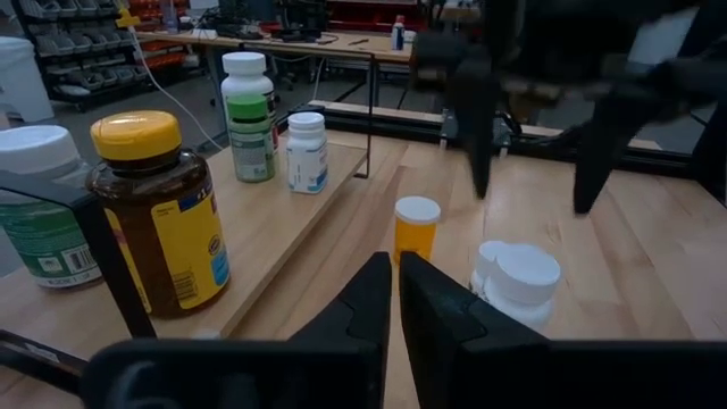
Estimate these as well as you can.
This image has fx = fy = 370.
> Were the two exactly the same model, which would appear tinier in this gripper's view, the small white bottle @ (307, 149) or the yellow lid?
the small white bottle
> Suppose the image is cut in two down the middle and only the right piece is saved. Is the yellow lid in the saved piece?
no
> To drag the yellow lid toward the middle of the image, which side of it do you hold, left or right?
right
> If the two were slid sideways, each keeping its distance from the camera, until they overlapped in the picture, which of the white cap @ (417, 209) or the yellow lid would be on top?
the yellow lid
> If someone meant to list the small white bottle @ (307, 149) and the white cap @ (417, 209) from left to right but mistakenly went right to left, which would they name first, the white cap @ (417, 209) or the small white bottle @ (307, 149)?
the white cap
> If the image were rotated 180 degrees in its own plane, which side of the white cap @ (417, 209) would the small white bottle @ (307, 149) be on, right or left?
right
